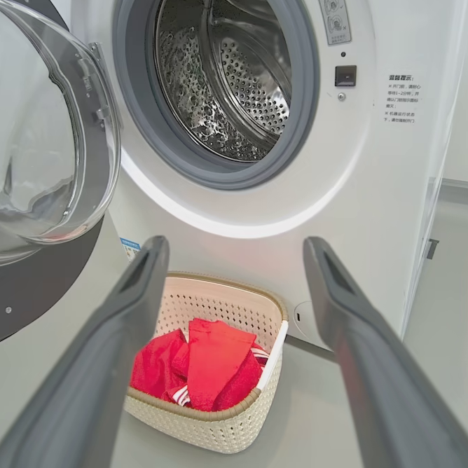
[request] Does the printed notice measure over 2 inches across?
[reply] no
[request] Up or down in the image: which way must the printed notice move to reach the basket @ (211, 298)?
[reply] down
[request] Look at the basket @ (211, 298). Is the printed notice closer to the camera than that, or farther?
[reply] closer
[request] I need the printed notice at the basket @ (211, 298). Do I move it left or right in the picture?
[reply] left
